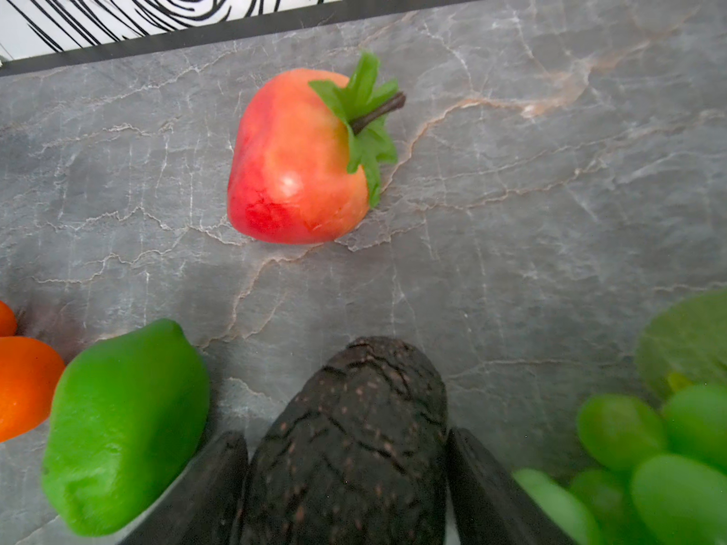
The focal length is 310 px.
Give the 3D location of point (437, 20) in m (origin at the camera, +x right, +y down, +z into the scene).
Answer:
(0.037, -0.119, 0.156)

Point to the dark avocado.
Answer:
(361, 377)

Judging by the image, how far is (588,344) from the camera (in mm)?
111

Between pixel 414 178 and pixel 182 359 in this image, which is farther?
pixel 414 178

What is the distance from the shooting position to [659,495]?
0.069m

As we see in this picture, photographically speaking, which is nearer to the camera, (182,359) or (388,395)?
(388,395)

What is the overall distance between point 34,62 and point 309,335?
348 millimetres

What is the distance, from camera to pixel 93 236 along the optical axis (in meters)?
0.169

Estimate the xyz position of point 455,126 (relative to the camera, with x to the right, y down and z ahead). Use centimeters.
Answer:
(4.1, -6.2, 14.0)

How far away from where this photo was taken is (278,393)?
0.418ft

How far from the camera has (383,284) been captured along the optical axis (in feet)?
0.425

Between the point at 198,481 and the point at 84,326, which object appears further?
the point at 84,326

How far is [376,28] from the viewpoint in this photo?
0.534ft

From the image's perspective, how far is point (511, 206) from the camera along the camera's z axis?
0.417 ft

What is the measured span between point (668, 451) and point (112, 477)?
152 mm

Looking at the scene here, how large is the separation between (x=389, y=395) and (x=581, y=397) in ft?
0.238

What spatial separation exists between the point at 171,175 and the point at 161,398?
122mm

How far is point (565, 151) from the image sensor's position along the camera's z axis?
128 millimetres
